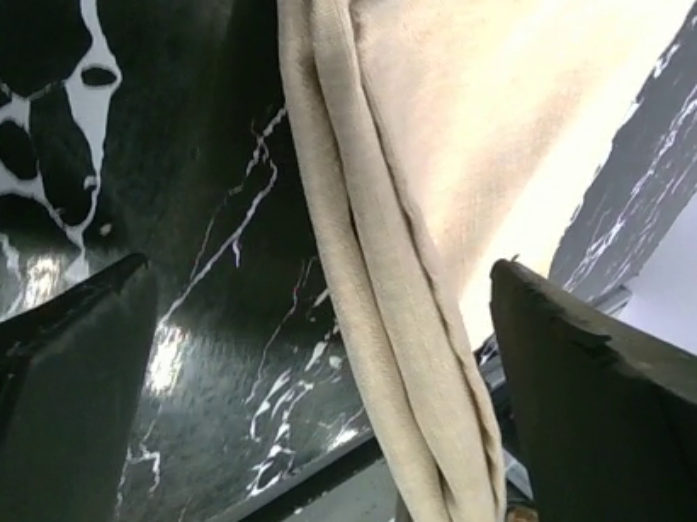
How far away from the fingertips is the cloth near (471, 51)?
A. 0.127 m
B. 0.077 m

B

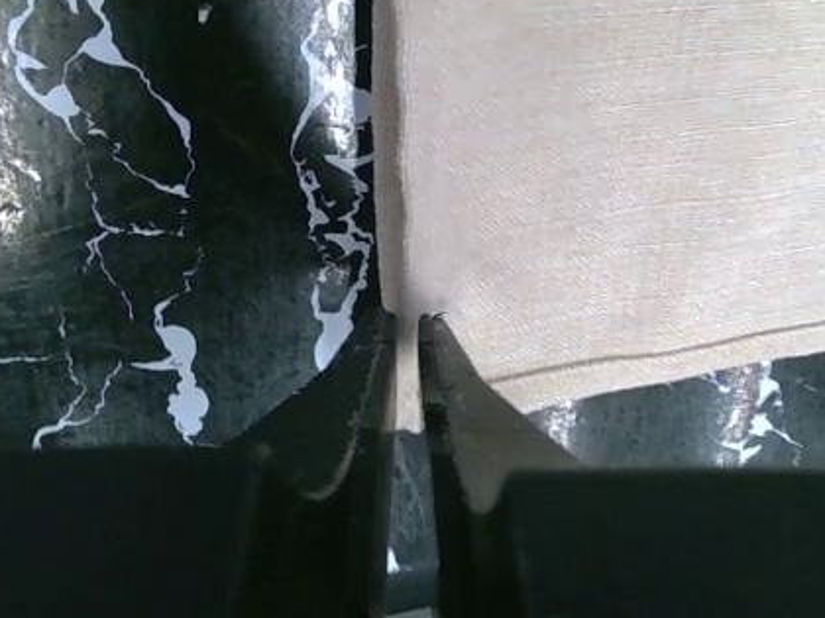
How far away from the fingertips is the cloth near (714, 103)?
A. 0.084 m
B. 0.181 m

A

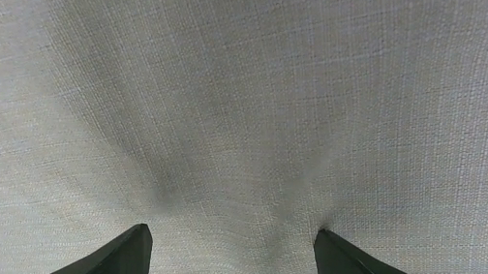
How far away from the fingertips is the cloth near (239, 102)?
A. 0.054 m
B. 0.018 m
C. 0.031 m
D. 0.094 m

A

